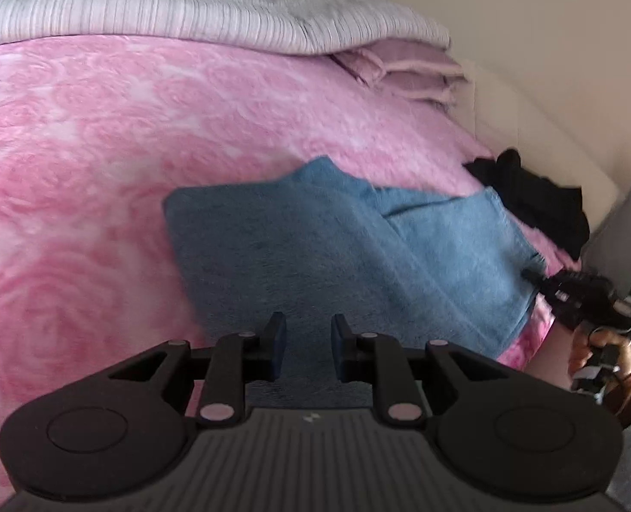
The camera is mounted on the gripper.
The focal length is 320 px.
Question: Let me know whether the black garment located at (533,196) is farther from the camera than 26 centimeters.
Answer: yes

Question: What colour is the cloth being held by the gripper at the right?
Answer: Blue

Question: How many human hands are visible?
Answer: One

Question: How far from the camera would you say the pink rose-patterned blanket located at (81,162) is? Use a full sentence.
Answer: From the viewpoint of this photo, the pink rose-patterned blanket located at (81,162) is 22.7 centimeters away.

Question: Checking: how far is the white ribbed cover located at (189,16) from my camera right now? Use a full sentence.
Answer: The white ribbed cover located at (189,16) appears at a camera distance of 49.0 centimeters.

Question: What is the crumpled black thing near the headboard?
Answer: It is a piece of black fabric, possibly a garment.

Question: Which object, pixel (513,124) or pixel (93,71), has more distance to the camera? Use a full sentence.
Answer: Measured from the camera, the farther of pixel (513,124) and pixel (93,71) is pixel (513,124).

